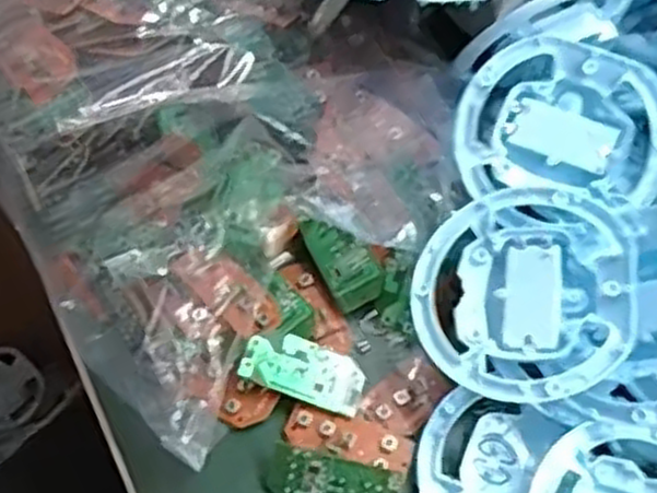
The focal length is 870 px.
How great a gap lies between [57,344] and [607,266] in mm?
837

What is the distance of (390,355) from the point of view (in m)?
0.455

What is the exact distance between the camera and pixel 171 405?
1.327 ft

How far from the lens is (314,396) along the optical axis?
432 mm

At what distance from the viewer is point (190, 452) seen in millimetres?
406

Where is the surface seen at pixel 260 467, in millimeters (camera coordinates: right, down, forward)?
(-33, 106, 421)

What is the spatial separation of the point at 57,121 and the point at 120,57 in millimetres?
48

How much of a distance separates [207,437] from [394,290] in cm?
12.5

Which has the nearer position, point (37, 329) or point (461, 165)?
point (461, 165)

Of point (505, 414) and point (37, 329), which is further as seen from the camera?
point (37, 329)

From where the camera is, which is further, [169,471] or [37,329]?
[37,329]

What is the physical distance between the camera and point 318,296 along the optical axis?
0.469 m

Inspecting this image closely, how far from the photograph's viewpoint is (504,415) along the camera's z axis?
43.7 centimetres

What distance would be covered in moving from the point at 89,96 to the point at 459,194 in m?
0.191

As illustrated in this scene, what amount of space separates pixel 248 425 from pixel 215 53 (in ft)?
0.599

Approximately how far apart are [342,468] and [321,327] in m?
0.077

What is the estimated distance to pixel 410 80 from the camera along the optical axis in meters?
0.469

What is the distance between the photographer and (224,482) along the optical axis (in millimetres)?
418

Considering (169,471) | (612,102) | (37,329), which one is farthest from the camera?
(37,329)

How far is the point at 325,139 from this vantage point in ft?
1.570

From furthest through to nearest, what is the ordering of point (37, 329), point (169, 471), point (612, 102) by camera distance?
point (37, 329) → point (612, 102) → point (169, 471)

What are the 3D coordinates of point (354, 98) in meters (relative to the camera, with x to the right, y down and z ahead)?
(0.013, -0.079, 0.465)

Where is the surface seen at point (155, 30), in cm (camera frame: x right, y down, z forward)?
(-8.6, -10.7, 42.2)
